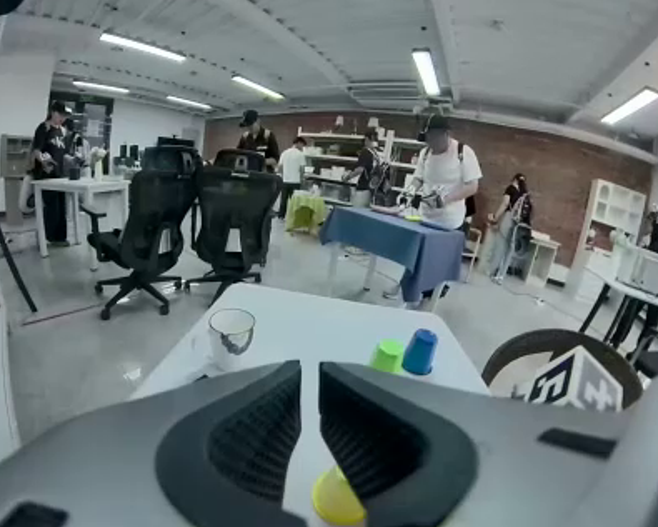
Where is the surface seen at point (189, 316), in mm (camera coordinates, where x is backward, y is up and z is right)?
(-1550, -372, -937)

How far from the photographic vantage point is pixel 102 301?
1.41 meters

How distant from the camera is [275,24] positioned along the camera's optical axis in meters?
2.20

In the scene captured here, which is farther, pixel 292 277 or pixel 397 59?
pixel 397 59

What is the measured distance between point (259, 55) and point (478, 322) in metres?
4.76

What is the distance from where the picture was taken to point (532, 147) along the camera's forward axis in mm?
3444

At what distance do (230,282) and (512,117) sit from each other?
4843 millimetres

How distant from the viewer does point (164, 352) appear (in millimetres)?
1203

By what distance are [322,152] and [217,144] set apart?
250.8 centimetres

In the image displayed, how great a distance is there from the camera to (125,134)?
4291 millimetres

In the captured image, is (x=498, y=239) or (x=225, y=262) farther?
(x=498, y=239)

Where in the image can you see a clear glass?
(229,332)

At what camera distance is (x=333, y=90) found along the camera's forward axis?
434.3cm

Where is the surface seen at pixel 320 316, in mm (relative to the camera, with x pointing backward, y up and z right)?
(-645, -136, -21)

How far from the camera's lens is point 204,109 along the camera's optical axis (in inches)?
195.76

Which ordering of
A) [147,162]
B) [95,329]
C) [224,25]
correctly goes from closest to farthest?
[147,162], [95,329], [224,25]

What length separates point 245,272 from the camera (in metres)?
1.65

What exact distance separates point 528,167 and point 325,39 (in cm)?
384.0
